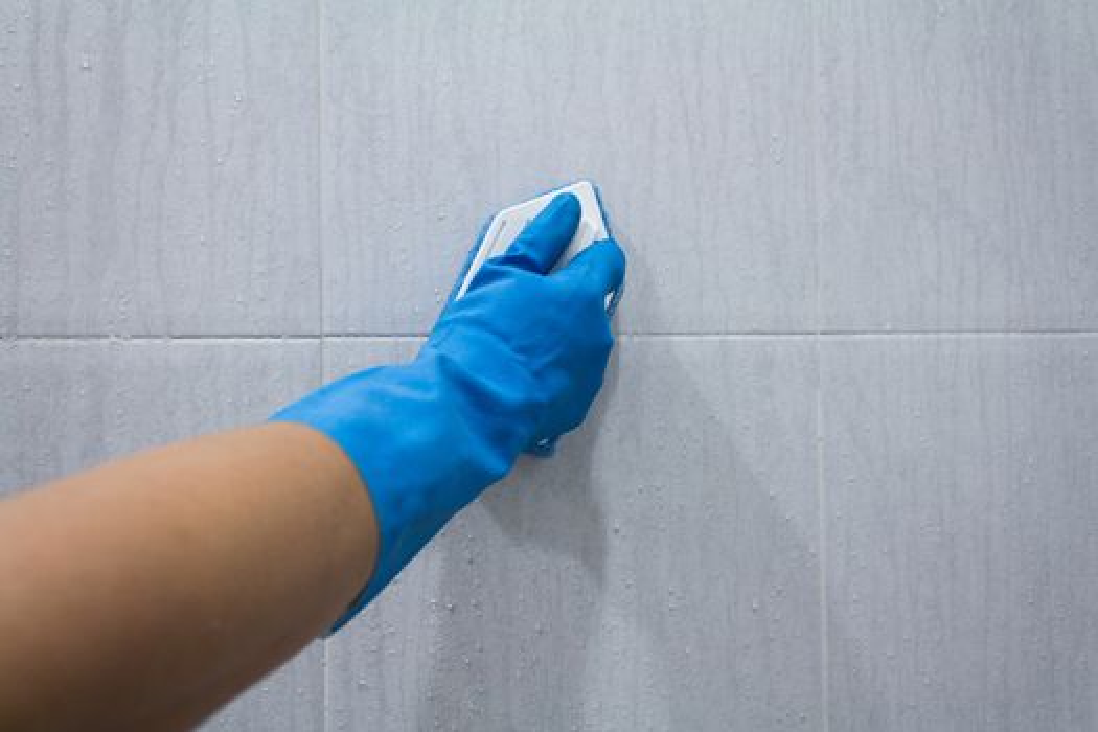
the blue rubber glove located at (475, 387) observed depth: 43.2 centimeters
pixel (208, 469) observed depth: 32.3 centimeters
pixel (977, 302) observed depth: 54.9 centimeters
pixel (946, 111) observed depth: 54.4 centimeters
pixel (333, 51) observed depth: 50.6 centimeters
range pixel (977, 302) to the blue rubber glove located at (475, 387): 30.7 centimeters
